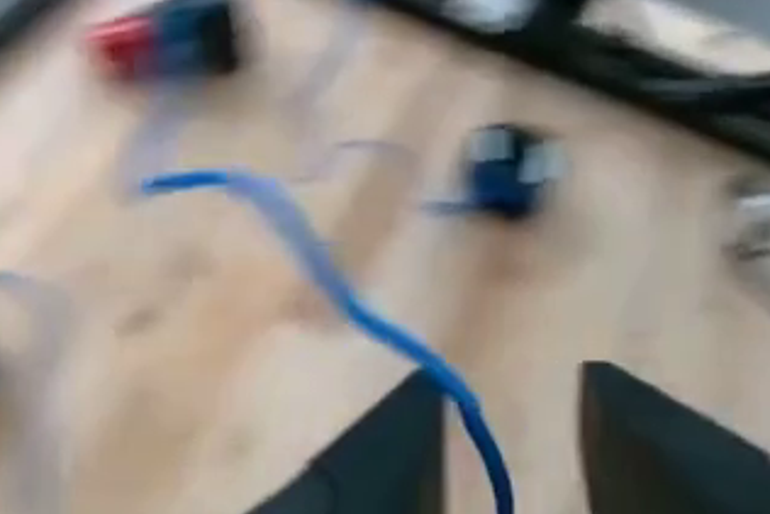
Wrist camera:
Teleop here, how wide is the small dark spool at 510,154 so I can set the jaws?
[1] 7 cm [2] 4 cm
Answer:
1
